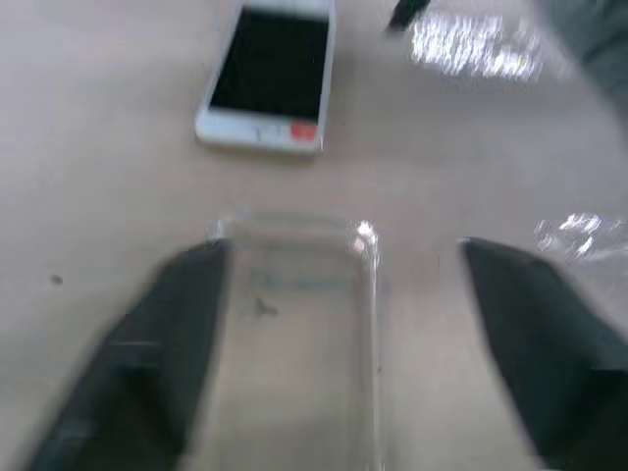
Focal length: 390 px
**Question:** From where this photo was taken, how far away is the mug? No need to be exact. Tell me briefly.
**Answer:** I can't find the mug in this picture.

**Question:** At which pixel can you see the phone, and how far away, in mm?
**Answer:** (270, 79), 181 millimetres

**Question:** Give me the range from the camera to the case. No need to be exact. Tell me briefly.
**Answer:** 130 millimetres.

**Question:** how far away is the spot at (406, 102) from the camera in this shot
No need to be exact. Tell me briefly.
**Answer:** 188 millimetres.

